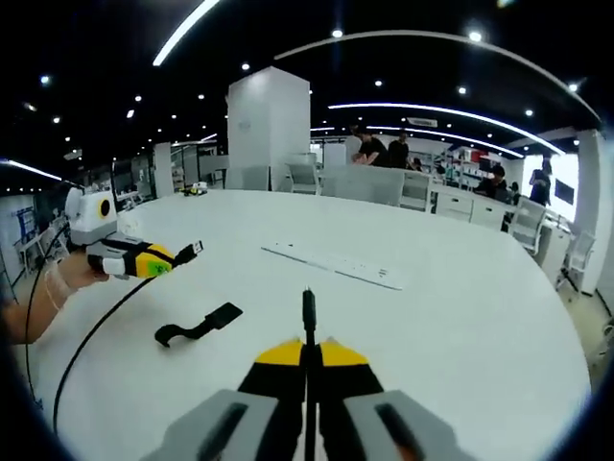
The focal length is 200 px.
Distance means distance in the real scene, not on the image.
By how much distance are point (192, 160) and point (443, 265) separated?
25.917 ft

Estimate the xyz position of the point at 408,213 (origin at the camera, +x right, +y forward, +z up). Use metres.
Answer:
(0.389, 0.725, 0.124)

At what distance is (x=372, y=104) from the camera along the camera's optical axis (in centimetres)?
393.0

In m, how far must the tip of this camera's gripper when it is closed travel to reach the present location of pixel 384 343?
0.116

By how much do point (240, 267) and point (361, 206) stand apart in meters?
0.585

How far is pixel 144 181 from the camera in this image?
17.530 feet

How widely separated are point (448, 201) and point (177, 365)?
2285mm

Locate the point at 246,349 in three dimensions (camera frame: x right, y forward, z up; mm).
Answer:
(-70, 193, -114)

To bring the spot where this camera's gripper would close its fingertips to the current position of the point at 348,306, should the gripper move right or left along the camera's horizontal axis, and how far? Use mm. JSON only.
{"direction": "right", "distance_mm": 41}

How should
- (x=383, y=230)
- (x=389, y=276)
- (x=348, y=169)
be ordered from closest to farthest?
(x=389, y=276)
(x=383, y=230)
(x=348, y=169)

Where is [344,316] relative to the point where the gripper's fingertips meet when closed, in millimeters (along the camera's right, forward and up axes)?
(33, 116, -36)

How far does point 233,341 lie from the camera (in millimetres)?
201

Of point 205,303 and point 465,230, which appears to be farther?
point 465,230

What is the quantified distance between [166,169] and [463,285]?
28.036 ft

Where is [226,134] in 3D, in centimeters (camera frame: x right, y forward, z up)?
(-152.4, 309.7, 202.6)

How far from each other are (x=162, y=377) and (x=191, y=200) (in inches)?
48.13

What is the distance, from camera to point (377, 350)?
19.0 cm

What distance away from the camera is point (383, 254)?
0.398m

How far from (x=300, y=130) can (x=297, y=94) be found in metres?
0.674

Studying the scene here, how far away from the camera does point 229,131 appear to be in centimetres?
291.1

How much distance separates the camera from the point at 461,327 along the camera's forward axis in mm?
199

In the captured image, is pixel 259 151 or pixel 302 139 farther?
pixel 302 139

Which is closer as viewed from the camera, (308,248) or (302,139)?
(308,248)

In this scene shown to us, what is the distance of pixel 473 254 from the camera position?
39.1cm

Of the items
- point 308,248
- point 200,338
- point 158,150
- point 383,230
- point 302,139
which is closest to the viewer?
point 200,338

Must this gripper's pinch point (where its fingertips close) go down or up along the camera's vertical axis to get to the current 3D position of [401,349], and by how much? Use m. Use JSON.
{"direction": "down", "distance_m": 0.061}

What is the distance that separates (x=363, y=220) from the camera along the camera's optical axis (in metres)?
0.623
